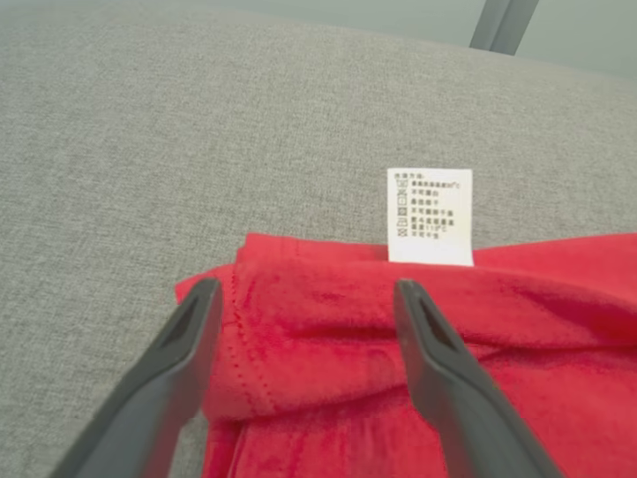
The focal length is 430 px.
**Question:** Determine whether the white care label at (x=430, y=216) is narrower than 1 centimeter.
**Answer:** No.

